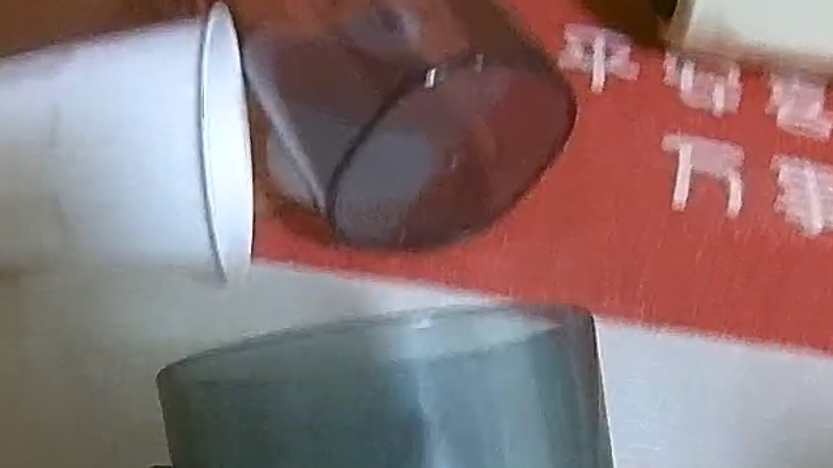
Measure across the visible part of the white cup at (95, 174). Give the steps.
Real size ~ 4.9 cm
Edge pixels: (81, 43), (105, 263)
Size in the image = sqrt((105 - 81)**2 + (263 - 43)**2) = 221 px
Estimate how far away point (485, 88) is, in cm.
21.4
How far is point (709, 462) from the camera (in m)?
0.22
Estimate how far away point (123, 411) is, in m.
0.22
